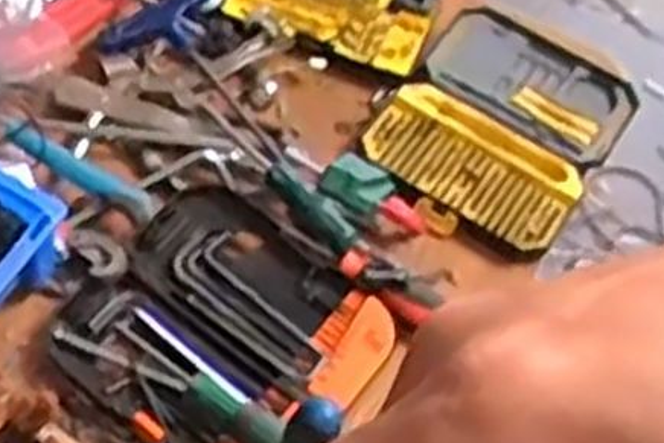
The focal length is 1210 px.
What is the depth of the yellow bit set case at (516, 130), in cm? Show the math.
Endpoints: (385, 93), (571, 214)
Physical size ~ 20.2 cm
Apparent size = sqrt((571 - 385)**2 + (214 - 93)**2) = 222 px
Depth = focal length * physical size / apparent size = 1210 * 20.2 / 222 = 110.1 cm
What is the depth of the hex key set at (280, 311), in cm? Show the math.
Endpoints: (155, 217), (368, 391)
Physical size ~ 21.5 cm
Apparent size = sqrt((368 - 155)**2 + (391 - 217)**2) = 275 px
Depth = focal length * physical size / apparent size = 1210 * 21.5 / 275 = 94.6 cm
